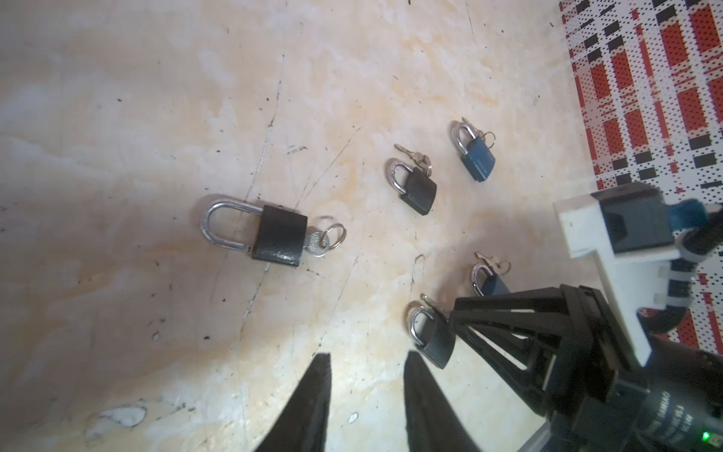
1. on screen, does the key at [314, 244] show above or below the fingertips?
above
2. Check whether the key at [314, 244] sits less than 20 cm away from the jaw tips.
yes
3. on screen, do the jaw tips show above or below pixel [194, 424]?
above
